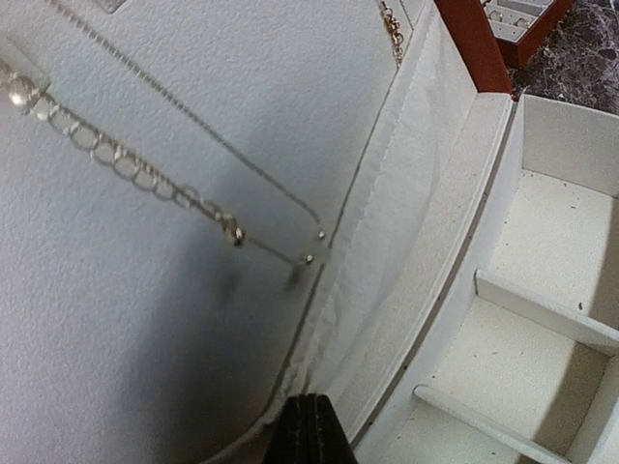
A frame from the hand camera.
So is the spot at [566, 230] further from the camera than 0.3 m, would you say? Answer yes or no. no
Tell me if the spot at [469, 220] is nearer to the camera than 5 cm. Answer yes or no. no
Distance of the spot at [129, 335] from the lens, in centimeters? The camera is 6.9 cm from the spot at [129, 335].
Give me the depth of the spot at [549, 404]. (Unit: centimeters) Estimated at 10.9 cm.
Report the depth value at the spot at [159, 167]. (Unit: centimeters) Around 6.6 cm.
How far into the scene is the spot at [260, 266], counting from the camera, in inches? I'd estimate 3.4 in.
